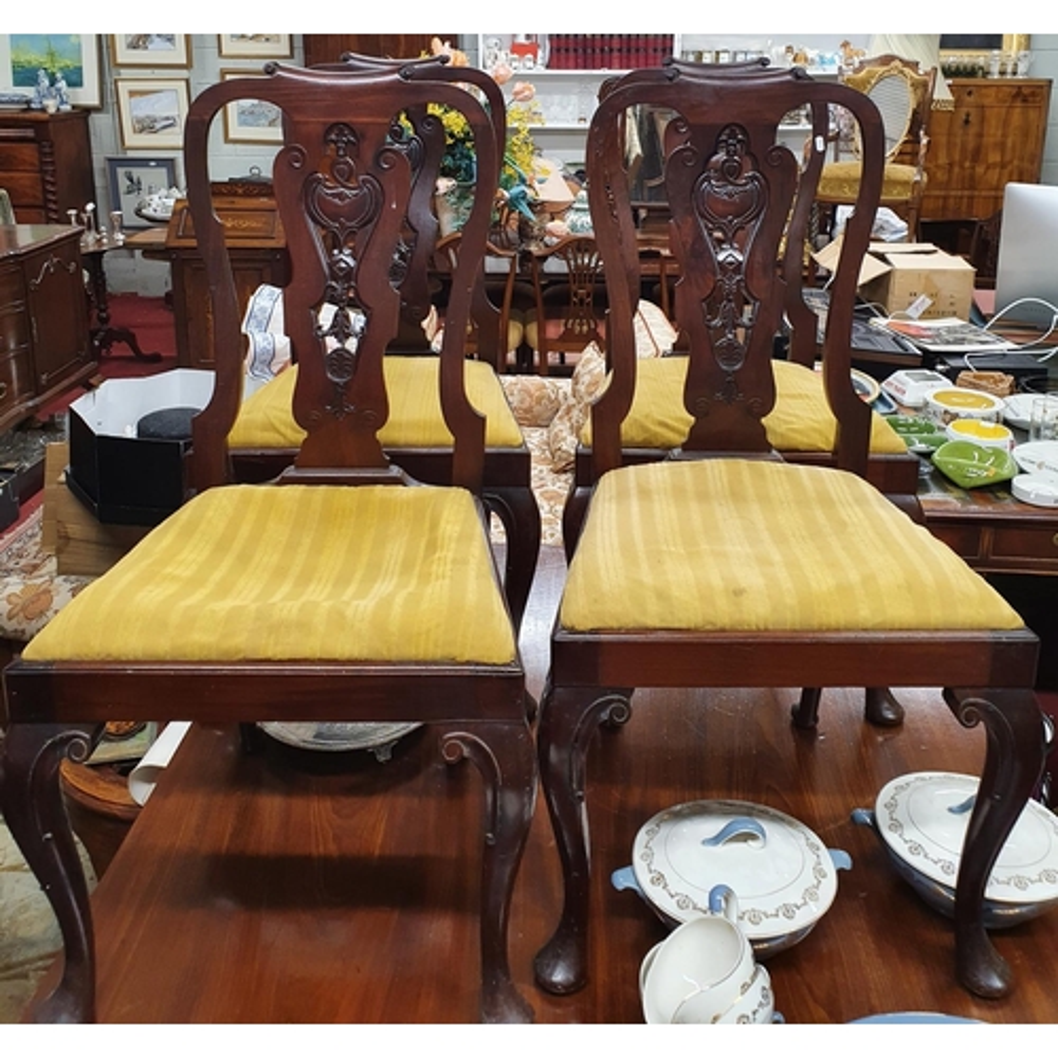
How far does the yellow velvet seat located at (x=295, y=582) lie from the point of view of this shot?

1.80 metres.

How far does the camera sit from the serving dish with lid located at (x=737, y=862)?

1.86 metres.

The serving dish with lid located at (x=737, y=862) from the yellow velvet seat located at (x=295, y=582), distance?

0.53 metres.

